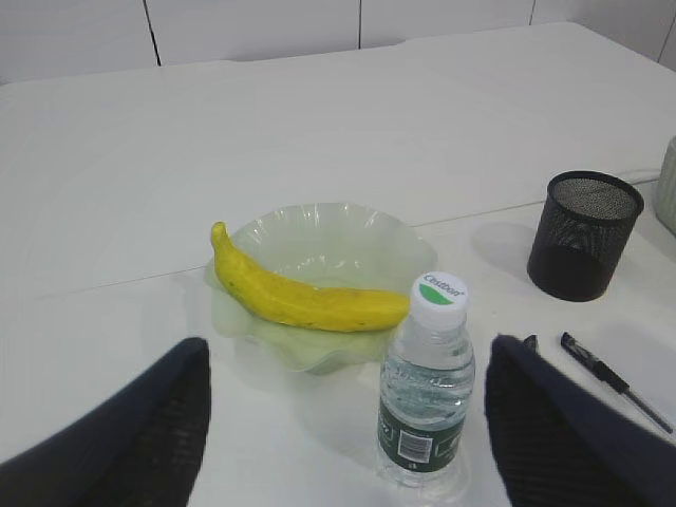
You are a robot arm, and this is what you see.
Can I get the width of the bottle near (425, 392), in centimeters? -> 5.7 cm
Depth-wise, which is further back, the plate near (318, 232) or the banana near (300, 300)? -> The plate
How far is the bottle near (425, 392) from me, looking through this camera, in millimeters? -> 312 mm
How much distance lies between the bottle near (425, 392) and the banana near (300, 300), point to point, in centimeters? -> 19.2 cm
